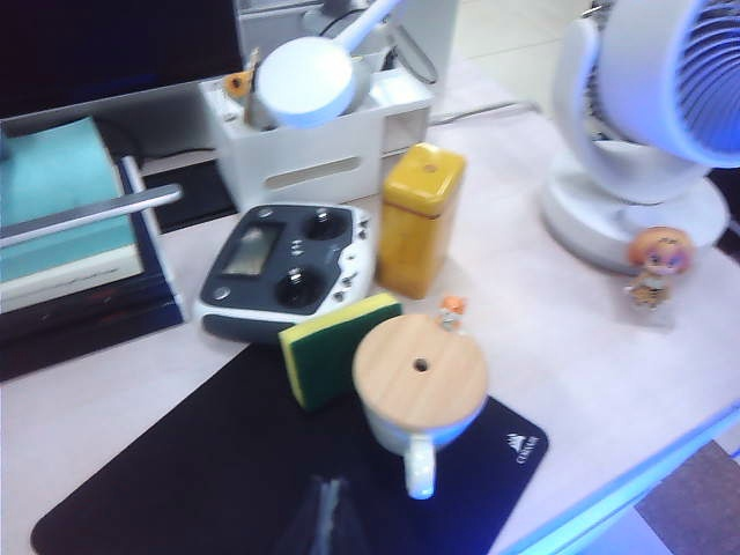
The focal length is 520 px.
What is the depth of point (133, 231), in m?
0.497
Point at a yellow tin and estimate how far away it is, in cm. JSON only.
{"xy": [422, 185], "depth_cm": 47.2}
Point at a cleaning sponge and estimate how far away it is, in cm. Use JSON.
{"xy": [319, 346], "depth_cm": 43.1}
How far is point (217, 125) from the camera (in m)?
0.570
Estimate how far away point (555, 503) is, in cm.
42.3
